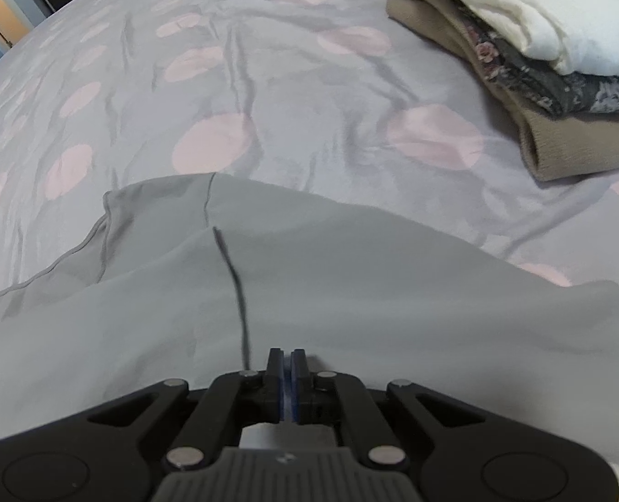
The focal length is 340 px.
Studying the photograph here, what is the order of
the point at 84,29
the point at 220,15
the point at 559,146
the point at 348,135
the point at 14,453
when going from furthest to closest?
the point at 84,29, the point at 220,15, the point at 348,135, the point at 559,146, the point at 14,453

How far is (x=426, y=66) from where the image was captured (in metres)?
0.269

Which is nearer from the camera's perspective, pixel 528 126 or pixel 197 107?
pixel 528 126

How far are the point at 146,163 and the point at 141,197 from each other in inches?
2.28

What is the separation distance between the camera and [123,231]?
0.229 meters

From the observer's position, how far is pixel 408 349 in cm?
17.6

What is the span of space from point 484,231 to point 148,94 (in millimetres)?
347

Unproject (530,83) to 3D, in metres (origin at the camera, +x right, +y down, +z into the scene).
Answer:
(0.139, -0.107, 0.164)

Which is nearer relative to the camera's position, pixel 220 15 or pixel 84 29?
pixel 220 15

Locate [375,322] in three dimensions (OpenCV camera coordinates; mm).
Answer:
(36, 39, 185)

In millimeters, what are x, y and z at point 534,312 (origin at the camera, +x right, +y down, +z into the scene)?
(135, 33, 171)

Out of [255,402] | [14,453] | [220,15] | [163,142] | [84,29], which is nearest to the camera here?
[14,453]

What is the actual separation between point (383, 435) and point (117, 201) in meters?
0.245

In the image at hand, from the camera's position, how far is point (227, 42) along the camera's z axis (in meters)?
0.336

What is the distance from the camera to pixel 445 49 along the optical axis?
279mm

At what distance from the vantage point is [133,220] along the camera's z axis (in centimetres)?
23.0

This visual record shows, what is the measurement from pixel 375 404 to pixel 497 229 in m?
0.165

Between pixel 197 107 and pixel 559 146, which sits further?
pixel 197 107

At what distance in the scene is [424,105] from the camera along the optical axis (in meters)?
0.249

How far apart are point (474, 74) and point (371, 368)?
0.880ft

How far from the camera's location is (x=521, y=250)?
0.188m

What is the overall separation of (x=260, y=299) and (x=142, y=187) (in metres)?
0.129

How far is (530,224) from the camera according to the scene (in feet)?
0.634
